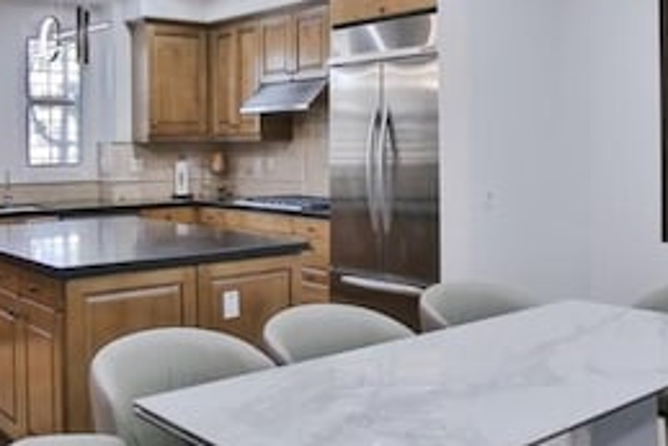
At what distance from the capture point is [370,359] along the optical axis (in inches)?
99.7

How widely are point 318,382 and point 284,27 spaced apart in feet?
15.4

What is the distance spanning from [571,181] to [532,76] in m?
0.64

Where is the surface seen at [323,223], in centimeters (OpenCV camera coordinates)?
(-4, -1, 563)

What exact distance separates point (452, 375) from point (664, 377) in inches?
22.2

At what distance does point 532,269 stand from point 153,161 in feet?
13.5

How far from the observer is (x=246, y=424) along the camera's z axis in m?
2.00

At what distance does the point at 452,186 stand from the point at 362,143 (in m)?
0.79

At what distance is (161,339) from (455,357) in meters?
0.88

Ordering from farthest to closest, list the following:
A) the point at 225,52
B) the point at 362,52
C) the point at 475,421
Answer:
the point at 225,52 → the point at 362,52 → the point at 475,421

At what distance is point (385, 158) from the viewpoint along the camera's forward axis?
15.9 ft

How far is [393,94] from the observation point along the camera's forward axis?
4785 mm

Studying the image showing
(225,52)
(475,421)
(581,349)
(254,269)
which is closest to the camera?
(475,421)

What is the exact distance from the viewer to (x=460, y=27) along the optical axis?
430cm

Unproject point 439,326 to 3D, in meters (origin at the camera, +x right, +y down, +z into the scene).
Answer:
(0.41, 0.38, 3.22)

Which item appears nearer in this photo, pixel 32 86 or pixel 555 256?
pixel 555 256

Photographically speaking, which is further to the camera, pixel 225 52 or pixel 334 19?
pixel 225 52

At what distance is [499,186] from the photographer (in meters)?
4.43

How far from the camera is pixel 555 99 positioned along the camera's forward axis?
15.4ft

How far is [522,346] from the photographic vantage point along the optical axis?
2.61 m

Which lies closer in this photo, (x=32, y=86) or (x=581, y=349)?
(x=581, y=349)

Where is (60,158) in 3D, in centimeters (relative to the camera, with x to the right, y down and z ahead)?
(-222, -56, 750)

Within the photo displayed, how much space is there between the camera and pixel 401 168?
476 centimetres
